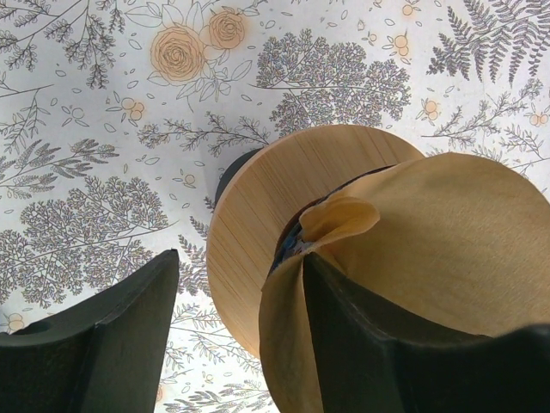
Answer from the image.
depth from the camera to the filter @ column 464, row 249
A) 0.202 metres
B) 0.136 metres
B)
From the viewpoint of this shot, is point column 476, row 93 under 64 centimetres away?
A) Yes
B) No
A)
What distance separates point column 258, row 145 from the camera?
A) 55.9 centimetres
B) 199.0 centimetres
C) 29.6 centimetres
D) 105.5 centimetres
C)
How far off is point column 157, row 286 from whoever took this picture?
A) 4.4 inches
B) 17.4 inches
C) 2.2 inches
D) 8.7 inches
A)
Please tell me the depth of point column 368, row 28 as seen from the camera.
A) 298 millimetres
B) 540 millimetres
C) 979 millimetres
A)
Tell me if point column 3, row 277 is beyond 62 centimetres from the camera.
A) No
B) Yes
A)
